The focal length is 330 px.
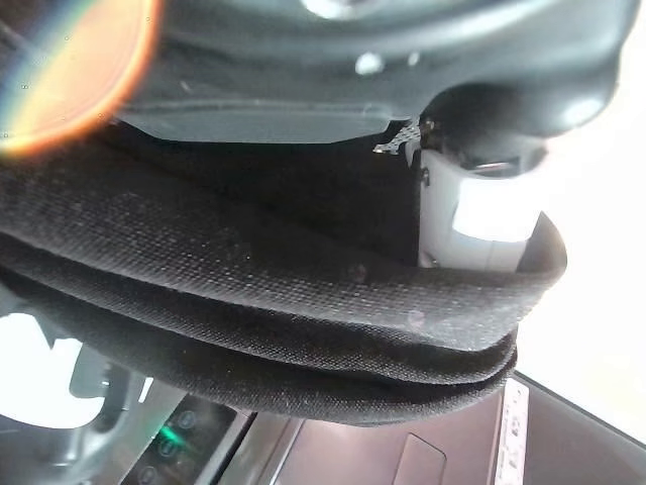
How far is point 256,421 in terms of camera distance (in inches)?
11.05

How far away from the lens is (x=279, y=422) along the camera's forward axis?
10.97 inches

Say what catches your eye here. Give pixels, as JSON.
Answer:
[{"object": "black garment", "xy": [283, 333]}]
